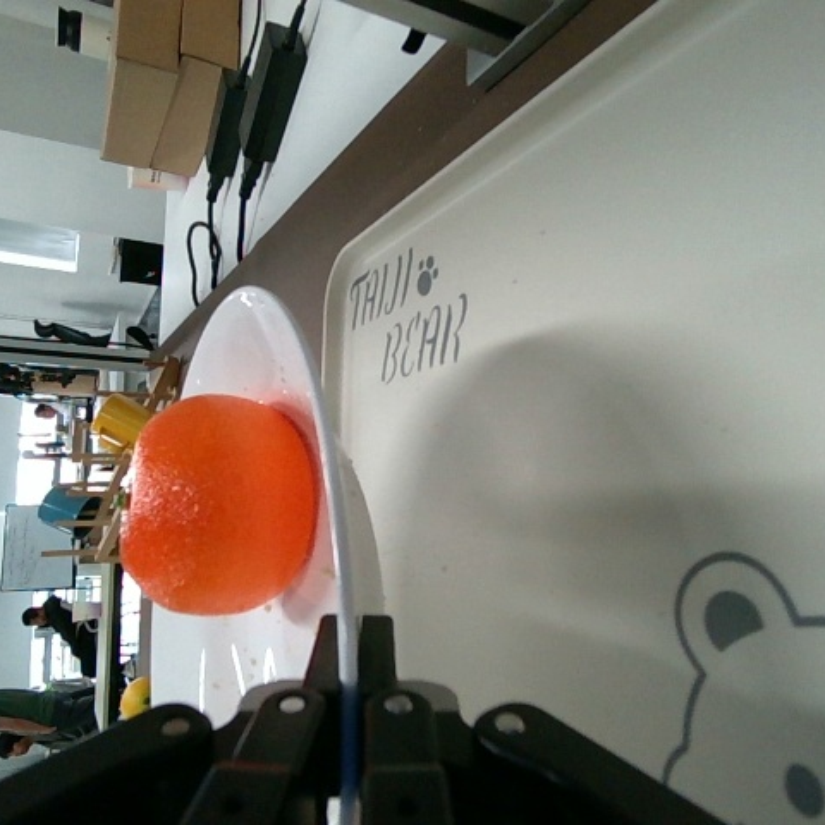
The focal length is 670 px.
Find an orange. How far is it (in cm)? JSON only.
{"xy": [217, 533], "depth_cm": 19.5}
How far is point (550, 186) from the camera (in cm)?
24.4
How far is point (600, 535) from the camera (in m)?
0.21
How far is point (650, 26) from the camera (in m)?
0.20
